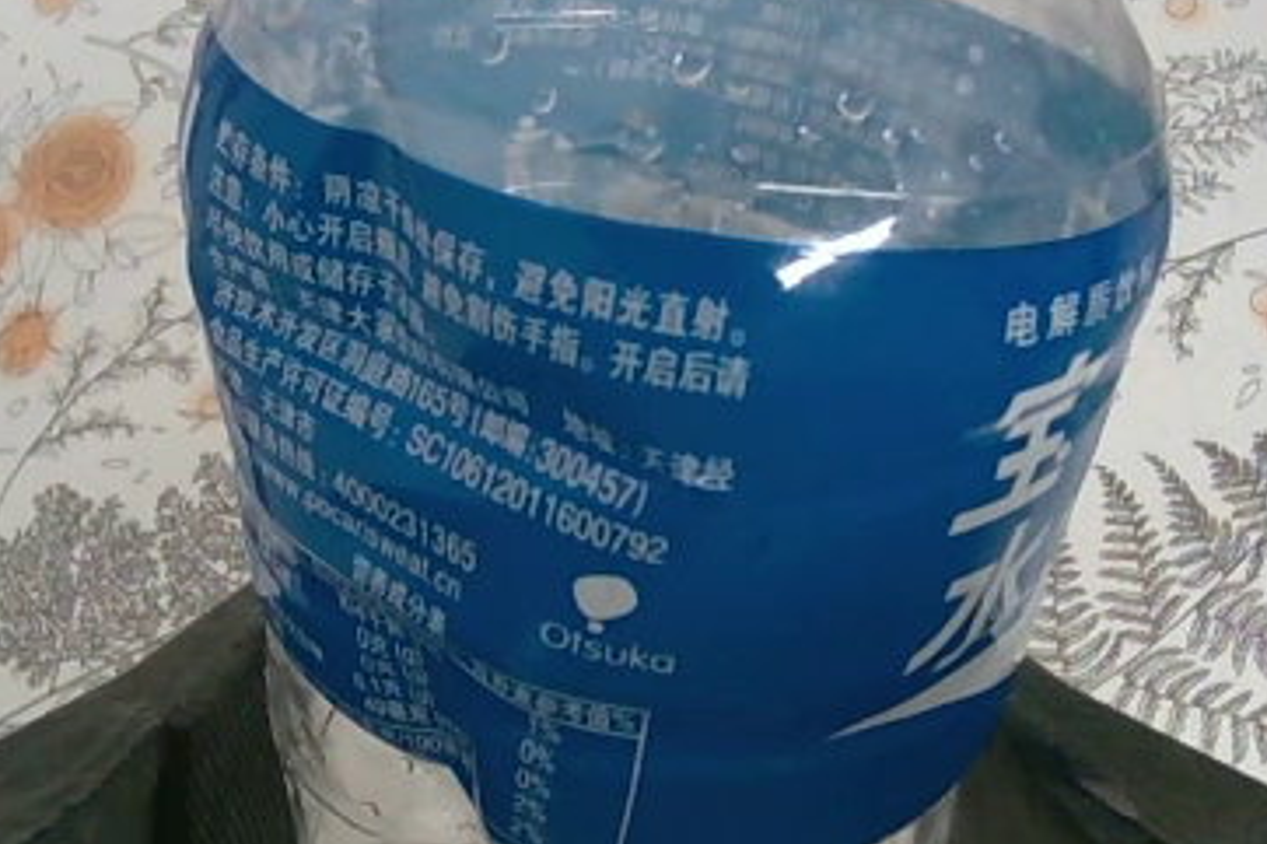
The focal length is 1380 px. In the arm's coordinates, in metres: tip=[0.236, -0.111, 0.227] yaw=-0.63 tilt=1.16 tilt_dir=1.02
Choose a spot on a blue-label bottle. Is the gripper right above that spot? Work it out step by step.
Blue-label bottle: at (677, 464)
Going straight down, the gripper lands at: (603, 599)
Error right in the image ≈ 0.017 m
Error up in the image ≈ -0.005 m (as if seen from straight overhead; perspective puts the point's pixel above the landing spot)
Image right, in the arm's axes = (cos(yaw), sin(yaw)) = (cos(-0.63), sin(-0.63)) = (0.808, -0.589)
Image up, in the arm's axes = (-sin(yaw), cos(yaw)) = (0.589, 0.808)
Move = error right × image right + error up × image up = 0.017 × (0.808, -0.589) + (-0.005) × (0.589, 0.808) = (0.011, -0.014) m
New position = tip + move = (0.236, -0.111) + (0.011, -0.014) = (0.247, -0.125) m
Length of the move = √(0.011² + (-0.014)²) = 0.018 m
Lined up (within 0.02 m)? 0.018 < 0.02, so yes
